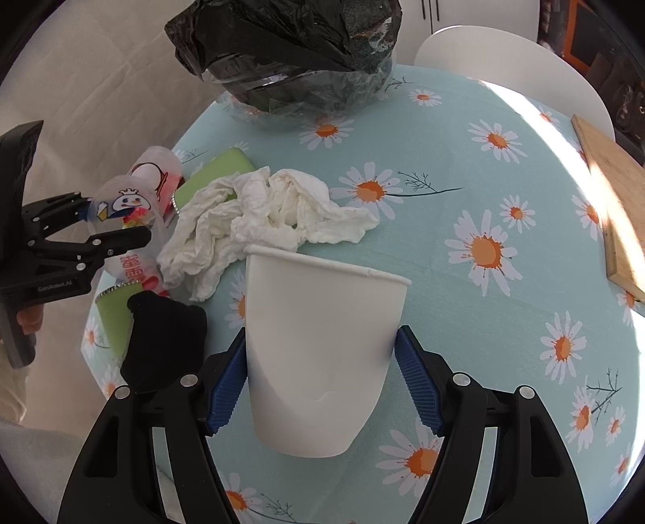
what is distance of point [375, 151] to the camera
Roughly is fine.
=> 21 cm
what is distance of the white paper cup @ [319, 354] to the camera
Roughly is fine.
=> 9 cm
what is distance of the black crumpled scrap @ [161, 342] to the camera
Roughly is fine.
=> 14 cm
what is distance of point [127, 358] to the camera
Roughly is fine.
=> 13 cm
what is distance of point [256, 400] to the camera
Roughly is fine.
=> 9 cm
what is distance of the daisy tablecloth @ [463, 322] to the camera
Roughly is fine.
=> 14 cm
